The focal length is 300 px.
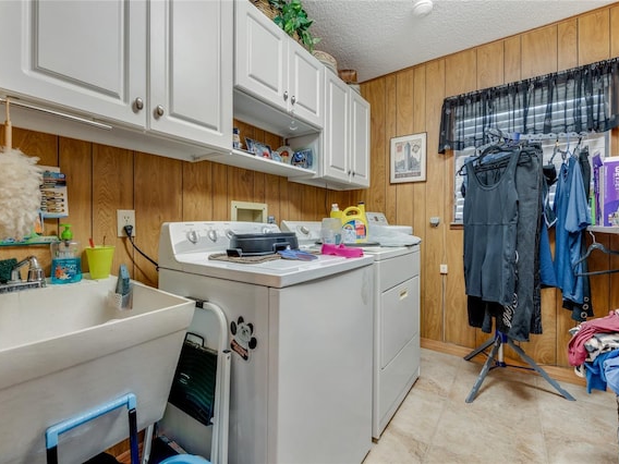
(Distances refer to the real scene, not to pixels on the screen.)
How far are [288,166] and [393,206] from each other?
139 centimetres

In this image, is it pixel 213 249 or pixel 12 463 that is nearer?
pixel 12 463

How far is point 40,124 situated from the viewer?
105 centimetres

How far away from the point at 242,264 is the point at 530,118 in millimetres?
2437

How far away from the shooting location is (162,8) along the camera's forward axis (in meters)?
1.12

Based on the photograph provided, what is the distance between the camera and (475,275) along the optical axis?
6.49ft

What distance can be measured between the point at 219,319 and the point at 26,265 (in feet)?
2.40

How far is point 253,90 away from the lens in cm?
153

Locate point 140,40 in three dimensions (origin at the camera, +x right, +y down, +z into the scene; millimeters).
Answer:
(-613, -690, 1067)

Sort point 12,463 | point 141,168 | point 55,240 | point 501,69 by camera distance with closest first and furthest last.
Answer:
point 12,463, point 55,240, point 141,168, point 501,69

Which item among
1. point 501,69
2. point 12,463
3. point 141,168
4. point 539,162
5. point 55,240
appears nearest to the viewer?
point 12,463

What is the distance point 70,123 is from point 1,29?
1.02 ft

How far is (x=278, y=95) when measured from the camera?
1709mm

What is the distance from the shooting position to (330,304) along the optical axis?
1.17 metres

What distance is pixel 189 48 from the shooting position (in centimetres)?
121

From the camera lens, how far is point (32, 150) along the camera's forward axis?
113 cm

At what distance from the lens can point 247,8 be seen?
1.49m

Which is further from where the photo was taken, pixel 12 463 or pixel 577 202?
pixel 577 202

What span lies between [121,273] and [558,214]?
2547 millimetres

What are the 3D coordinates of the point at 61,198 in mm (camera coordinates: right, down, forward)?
(-1000, -134, 1188)

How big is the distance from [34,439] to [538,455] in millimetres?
2055

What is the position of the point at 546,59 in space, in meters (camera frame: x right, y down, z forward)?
(1.78, -1.30, 2.25)
